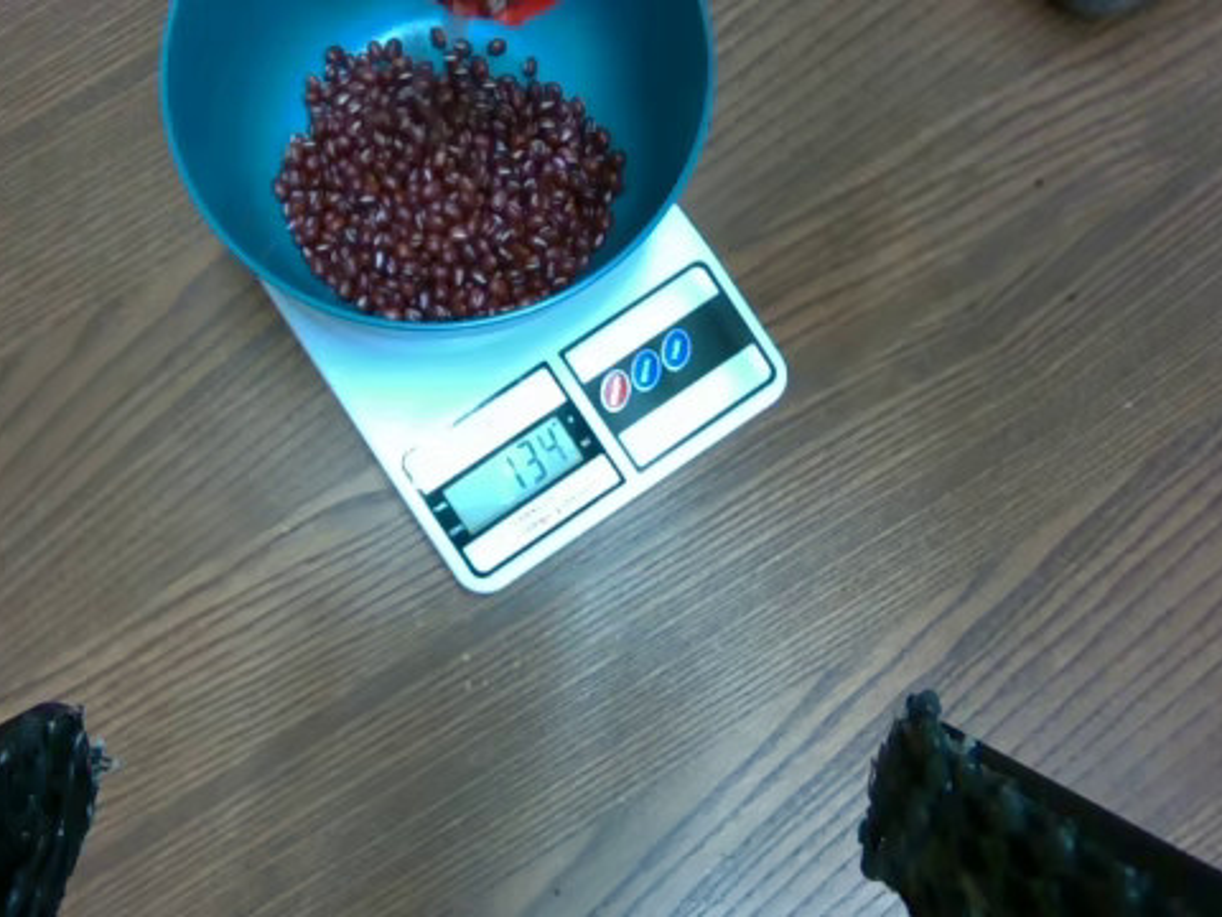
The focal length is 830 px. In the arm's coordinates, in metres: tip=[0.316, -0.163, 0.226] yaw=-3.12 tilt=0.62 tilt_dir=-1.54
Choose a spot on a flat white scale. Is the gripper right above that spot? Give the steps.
Flat white scale: pixel (698, 360)
Spot straight below the gripper: (500, 645)
Offset right in the image ≈ 0.076 m
Offset up in the image ≈ 0.109 m
Image right, in the arm's axes = (cos(yaw), sin(yaw)) = (cos(-3.12), sin(-3.12)) = (-1.000, -0.022)
Image up, in the arm's axes = (-sin(yaw), cos(yaw)) = (0.022, -1.000)
Move = offset right × image right + offset up × image up = 0.076 × (-1.000, -0.022) + 0.109 × (0.022, -1.000) = (-0.074, -0.111) m
Goal = tip + move = (0.316, -0.163) + (-0.074, -0.111) = (0.242, -0.274) m
Length of the move = √((-0.074)² + (-0.111)²) = 0.133 m
Lined up (within 0.02 m)? 0.133 ≥ 0.02, so no
